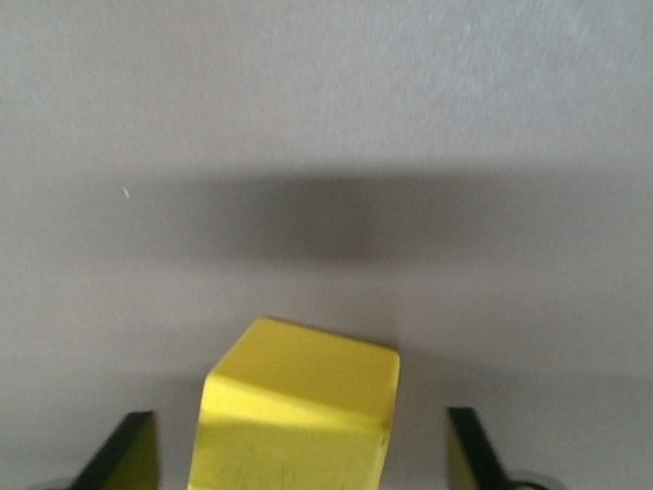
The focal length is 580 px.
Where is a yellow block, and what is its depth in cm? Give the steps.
Location: (291, 451)
Edges: (197, 425), (381, 469)
Span in the image = √((381 − 197)² + (469 − 425)²) = 189 px
True span ≈ 5.0 cm
Depth = focal length × true span ÷ span in the image = 580 × 5.0 ÷ 189 = 15.3 cm
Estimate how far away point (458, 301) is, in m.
0.184
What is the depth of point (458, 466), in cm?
13.8
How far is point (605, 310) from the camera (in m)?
0.177
